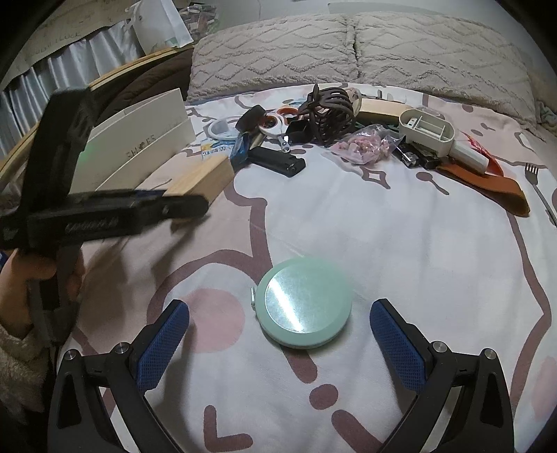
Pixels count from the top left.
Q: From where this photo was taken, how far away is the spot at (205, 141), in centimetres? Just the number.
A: 27.6
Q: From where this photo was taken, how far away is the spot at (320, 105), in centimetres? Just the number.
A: 19.4
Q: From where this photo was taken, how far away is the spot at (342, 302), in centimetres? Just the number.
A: 9.8
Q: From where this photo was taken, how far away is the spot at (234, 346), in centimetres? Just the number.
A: 9.8
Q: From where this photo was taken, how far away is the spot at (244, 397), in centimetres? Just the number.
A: 7.9
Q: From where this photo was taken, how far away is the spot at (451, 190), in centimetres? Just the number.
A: 14.1
